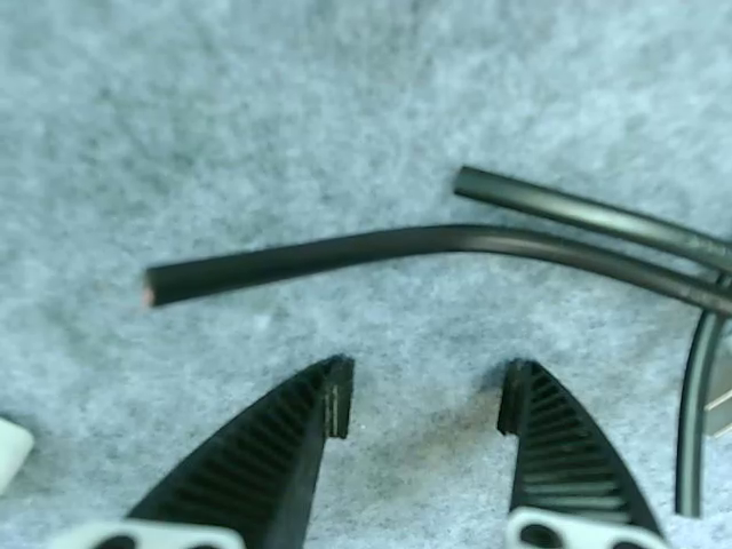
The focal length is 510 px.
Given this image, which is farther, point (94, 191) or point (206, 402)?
point (206, 402)

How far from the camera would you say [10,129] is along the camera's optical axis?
13.3cm

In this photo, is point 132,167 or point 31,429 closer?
point 132,167

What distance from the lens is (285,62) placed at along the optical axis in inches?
5.05

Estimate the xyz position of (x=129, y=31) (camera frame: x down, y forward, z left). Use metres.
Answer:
(-0.058, 0.123, 0.059)

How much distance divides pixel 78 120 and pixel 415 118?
0.087 meters

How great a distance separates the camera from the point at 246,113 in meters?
0.134

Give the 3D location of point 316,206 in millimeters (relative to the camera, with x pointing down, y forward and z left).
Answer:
(-20, 147, 18)

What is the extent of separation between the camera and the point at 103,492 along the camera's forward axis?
0.663 feet

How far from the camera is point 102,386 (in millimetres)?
176

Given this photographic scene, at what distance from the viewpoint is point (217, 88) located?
0.428 ft

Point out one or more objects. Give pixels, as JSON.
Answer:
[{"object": "blunt-ended black cable", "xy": [378, 245]}]

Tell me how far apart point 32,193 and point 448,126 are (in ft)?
0.376

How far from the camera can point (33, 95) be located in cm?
12.9

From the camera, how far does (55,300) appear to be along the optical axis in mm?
158

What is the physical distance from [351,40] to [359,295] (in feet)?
0.232

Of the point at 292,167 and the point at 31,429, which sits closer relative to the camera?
the point at 292,167

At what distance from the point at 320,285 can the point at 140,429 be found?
0.091 meters
